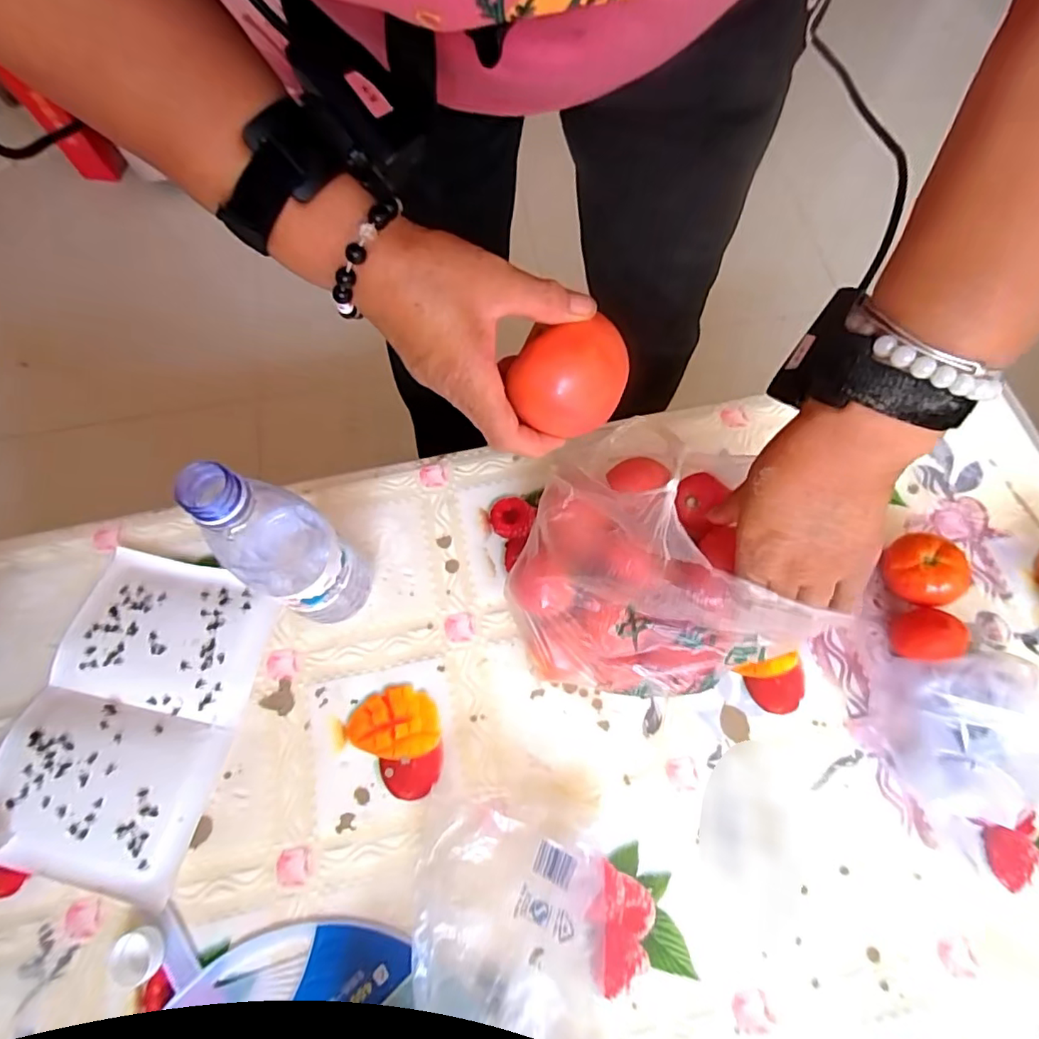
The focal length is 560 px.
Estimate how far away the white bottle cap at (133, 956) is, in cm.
38.0
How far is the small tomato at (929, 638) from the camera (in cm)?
44.4
